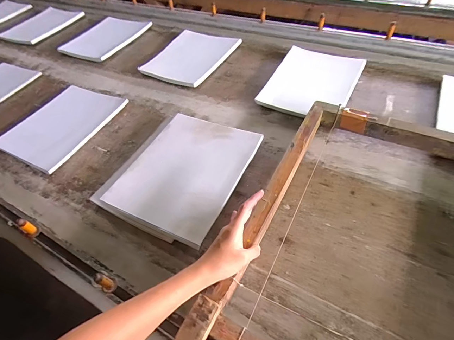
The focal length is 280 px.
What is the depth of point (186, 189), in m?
0.557
